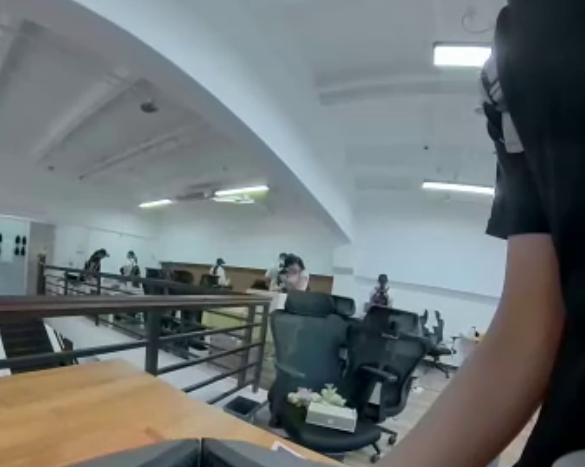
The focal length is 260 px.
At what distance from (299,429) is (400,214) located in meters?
5.97

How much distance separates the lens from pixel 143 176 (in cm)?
610.8

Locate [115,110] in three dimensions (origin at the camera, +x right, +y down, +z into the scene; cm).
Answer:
(-284.0, -238.6, 395.0)

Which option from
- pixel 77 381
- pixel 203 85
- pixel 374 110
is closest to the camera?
pixel 77 381

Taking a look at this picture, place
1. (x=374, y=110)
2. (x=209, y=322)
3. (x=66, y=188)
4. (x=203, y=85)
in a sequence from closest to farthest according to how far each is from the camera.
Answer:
(x=203, y=85), (x=209, y=322), (x=374, y=110), (x=66, y=188)

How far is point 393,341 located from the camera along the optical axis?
1.77 m

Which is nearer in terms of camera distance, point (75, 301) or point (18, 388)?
point (18, 388)

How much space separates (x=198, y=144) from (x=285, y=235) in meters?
2.96

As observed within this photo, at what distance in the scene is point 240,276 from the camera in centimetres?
634.8

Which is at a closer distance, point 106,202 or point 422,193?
point 106,202

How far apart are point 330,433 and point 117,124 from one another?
5.69 metres

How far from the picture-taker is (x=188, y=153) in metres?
5.54

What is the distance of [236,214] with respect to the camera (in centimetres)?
683.1

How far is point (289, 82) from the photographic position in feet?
10.20

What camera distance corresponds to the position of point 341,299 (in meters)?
2.33

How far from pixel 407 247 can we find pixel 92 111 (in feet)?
22.70

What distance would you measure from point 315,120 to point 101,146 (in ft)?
14.81

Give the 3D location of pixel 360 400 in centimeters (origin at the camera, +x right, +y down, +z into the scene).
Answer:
(54.7, 111.2, 165.7)

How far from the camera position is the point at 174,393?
65.9 centimetres

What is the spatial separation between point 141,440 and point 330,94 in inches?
173.46

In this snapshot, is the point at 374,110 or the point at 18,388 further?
the point at 374,110

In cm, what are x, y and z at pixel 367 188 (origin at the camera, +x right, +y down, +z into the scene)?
(177.5, -109.1, 672.9)

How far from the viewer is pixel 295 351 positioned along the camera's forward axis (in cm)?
175.0
